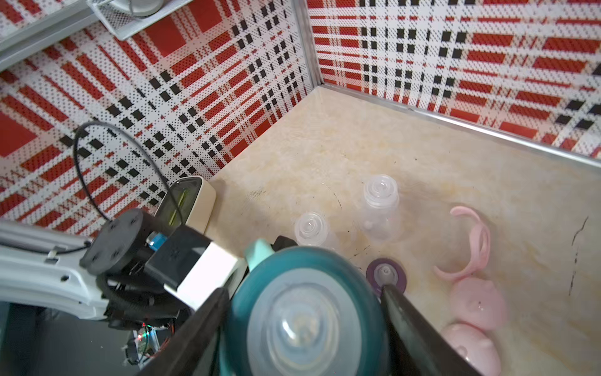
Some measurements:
Input: can u tell if the purple collar @ (386, 273) is left or right of gripper
Output: right
Input: Could you estimate how far the purple collar @ (386, 273) is from the camera in cm?
Output: around 37.7 centimeters
